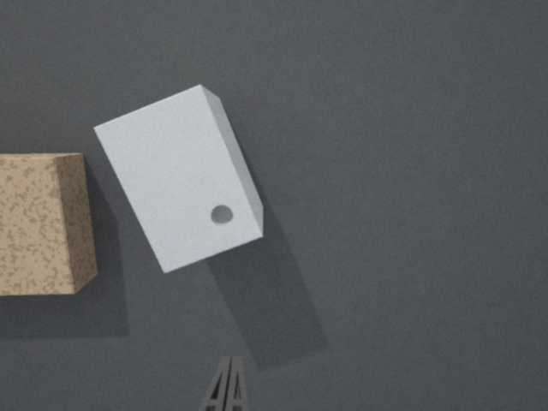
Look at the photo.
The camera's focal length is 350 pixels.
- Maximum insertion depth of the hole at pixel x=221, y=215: 0.006 m
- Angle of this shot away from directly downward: 12°
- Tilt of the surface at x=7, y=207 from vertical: 90°
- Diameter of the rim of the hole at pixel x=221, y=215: 0.009 m
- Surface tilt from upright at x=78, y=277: 0°
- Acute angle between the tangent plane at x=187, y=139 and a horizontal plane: 0°
